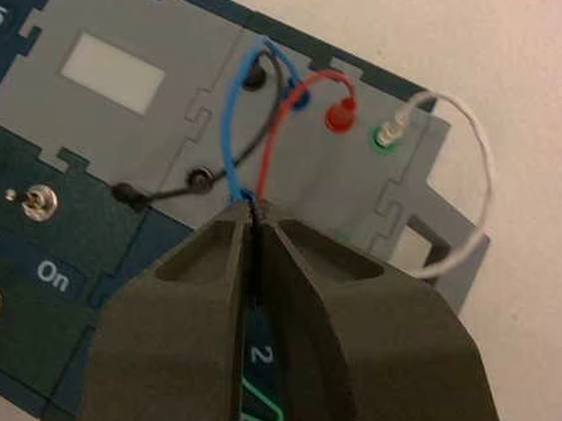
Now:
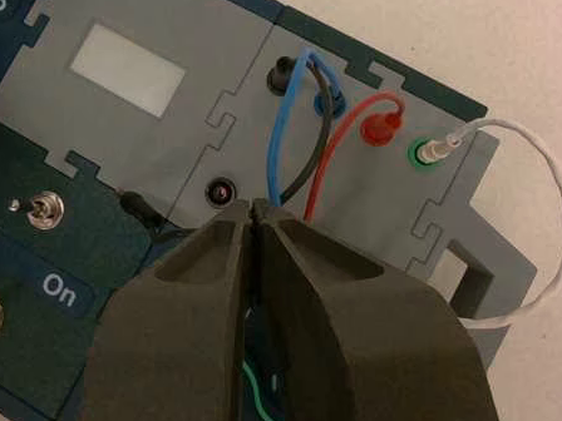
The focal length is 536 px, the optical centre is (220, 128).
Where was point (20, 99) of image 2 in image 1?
[13, 102]
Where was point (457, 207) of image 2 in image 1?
[414, 185]
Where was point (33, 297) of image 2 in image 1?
[28, 283]
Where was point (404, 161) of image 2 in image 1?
[365, 146]
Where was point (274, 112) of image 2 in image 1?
[245, 106]
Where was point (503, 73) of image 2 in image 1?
[463, 72]
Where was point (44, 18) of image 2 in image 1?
[37, 29]
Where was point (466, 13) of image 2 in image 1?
[426, 19]
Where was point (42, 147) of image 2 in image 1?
[35, 145]
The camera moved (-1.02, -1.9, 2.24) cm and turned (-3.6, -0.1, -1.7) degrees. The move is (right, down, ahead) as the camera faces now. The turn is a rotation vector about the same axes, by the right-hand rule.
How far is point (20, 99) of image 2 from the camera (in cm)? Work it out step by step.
Match in image 1: (13, 102)
Lens distortion: small
Corrected for the turn = (13, 102) rotated by (3.6, 0.1, 1.7) degrees = (14, 62)
Disparity in y = 62 - 99 = -37 px
Pixels from centre = 62 - 128 = -66 px
Depth = (focal length · move down - pixels from centre · move ahead) / disparity = (536 · (-1.9) - (-66) · 2.24) / (-37) = (-1018.4 - (-147.84)) / (-37) = -870.56 / (-37) = 23.5 cm
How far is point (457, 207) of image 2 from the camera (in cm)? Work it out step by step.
Match in image 1: (414, 185)
Lens distortion: small
Corrected for the turn = (414, 185) rotated by (3.6, 0.1, 1.7) degrees = (413, 157)
Disparity in y = 157 - 207 = -50 px
Pixels from centre = 157 - 128 = 29 px
Depth = (focal length · move down - pixels from centre · move ahead) / disparity = (536 · (-1.9) - 29 · 2.24) / (-50) = (-1018.4 - 64.96) / (-50) = -1083.36 / (-50) = 21.7 cm
